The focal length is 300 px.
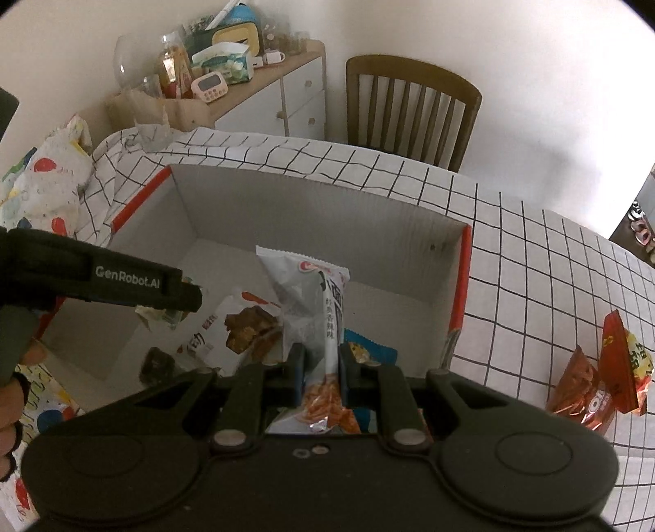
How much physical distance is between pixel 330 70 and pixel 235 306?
947mm

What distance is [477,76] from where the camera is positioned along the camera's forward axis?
68.0 centimetres

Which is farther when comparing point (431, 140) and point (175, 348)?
point (431, 140)

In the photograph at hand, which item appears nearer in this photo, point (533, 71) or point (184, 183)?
point (184, 183)

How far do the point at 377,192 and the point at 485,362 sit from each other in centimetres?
23.6

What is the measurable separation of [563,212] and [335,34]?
102.8cm

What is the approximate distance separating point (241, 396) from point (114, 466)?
0.039 m

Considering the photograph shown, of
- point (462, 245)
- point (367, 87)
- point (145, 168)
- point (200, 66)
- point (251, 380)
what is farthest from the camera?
point (367, 87)

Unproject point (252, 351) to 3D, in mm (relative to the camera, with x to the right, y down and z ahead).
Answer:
(-52, 55, 222)

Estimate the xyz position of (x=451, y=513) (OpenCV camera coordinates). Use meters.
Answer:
(0.021, 0.038, 0.035)

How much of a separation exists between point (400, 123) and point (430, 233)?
2.788 ft

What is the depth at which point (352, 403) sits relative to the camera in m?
0.092

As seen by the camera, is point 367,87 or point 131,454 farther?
point 367,87

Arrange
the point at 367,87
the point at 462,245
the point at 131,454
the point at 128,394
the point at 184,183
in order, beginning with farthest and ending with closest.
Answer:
the point at 367,87
the point at 184,183
the point at 128,394
the point at 462,245
the point at 131,454

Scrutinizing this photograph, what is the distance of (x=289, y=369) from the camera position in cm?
9.9

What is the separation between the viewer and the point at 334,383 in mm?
109

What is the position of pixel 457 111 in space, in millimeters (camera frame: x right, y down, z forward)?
(393, -485, 723)

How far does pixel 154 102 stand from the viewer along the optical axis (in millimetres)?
419

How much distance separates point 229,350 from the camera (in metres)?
0.219

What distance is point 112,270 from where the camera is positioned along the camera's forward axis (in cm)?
11.5

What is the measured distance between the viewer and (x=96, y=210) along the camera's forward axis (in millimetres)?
373

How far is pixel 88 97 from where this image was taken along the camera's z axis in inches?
17.99

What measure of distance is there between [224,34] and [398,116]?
0.597 meters
